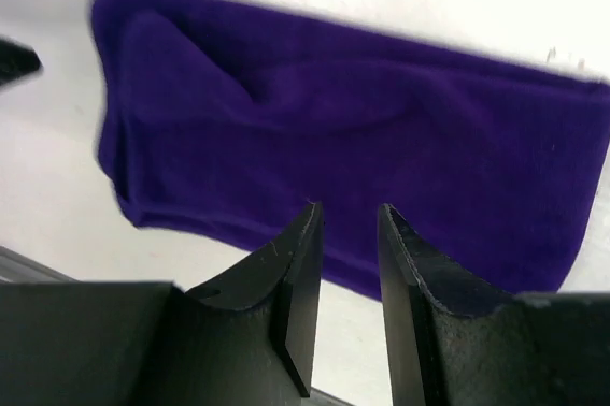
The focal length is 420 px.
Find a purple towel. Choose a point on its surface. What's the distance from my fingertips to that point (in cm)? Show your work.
Where the fingertips would meet: pixel (348, 214), depth ≈ 14.9 cm
Purple towel: pixel (250, 113), depth ≈ 24.3 cm
Ahead = object depth − fingertip depth = 24.3 − 14.9 = 9.4 cm
Right of the fingertips ≈ -5.8 cm
Down from the fingertips ≈ -4.7 cm
Distance = √(ahead² + right² + down²) = √(9.4² + (-5.8)² + (-4.7)²) = 12.0 cm
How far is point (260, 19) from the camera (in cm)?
23.9
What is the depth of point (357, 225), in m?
0.253
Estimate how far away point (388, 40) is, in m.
0.224
